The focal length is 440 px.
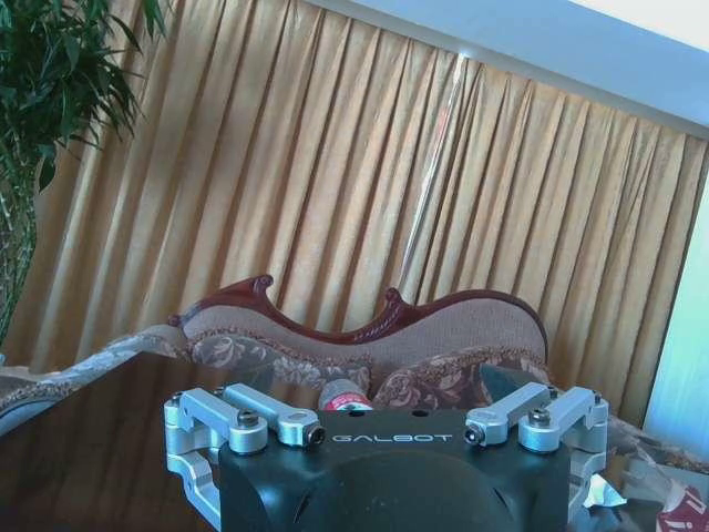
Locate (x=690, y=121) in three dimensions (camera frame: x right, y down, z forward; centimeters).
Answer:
(197.4, -88.5, 255.9)

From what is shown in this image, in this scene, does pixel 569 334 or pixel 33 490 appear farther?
pixel 569 334

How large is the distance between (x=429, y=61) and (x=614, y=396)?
7.444ft

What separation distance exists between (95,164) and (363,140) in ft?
4.66

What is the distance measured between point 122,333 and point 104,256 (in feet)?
1.37

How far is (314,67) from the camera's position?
7.840 feet

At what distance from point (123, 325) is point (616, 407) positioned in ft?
9.27

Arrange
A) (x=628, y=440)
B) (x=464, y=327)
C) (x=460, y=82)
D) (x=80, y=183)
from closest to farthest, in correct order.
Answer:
(x=628, y=440), (x=464, y=327), (x=80, y=183), (x=460, y=82)

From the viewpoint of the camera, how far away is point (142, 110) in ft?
7.45

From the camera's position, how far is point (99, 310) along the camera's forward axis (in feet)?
7.46

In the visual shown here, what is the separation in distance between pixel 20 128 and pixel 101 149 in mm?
706

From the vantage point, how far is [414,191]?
2.49 metres

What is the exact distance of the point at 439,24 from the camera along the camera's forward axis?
213.1cm

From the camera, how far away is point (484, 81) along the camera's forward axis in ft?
8.36

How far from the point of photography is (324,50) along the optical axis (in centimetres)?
239.2

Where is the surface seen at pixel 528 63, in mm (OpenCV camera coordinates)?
(956, -1149, 2402)

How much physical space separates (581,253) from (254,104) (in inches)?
83.93

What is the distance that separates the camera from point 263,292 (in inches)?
74.72

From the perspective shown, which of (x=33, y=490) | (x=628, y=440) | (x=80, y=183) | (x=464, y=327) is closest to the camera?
(x=33, y=490)

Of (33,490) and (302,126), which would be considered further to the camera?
(302,126)

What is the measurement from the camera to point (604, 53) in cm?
200.9

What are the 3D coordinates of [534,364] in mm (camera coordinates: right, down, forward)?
(722, 376, 1765)
